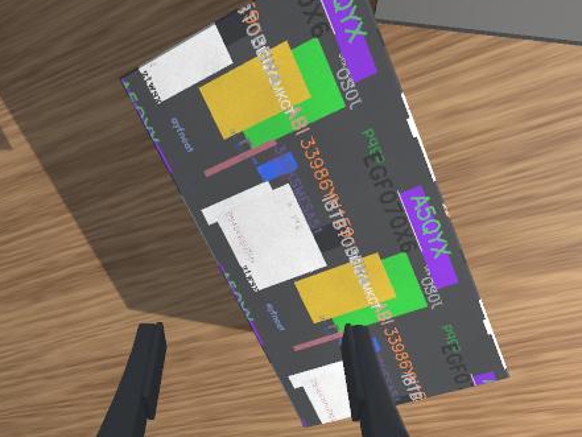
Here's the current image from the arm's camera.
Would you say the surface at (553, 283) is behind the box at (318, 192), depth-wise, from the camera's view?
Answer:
Yes
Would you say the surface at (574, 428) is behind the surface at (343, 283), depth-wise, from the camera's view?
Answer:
Yes
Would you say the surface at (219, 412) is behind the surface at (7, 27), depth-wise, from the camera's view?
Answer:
Yes
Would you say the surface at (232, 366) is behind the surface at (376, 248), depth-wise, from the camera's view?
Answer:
Yes
